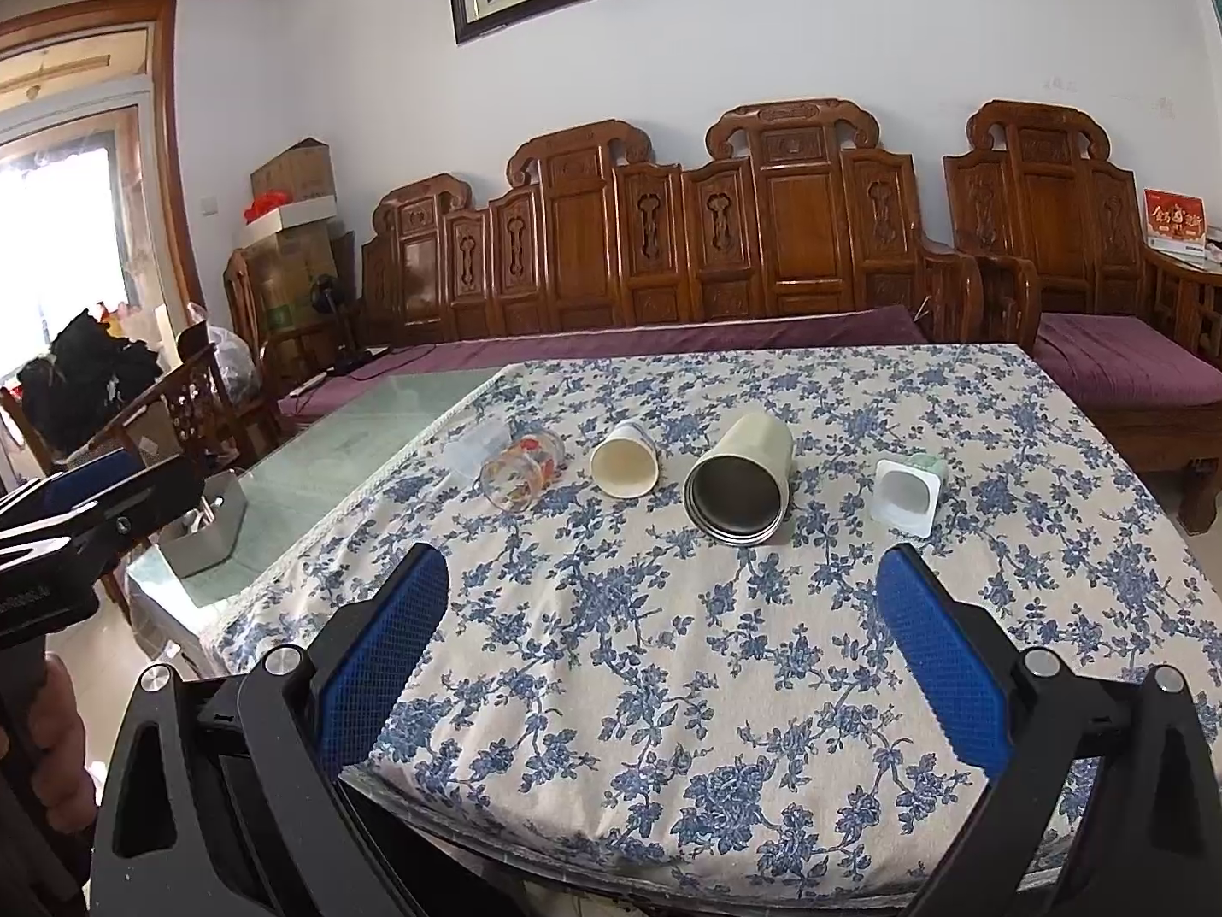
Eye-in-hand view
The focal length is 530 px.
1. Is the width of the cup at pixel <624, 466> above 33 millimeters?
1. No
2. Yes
2
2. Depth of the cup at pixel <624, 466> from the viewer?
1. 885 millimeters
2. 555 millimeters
2
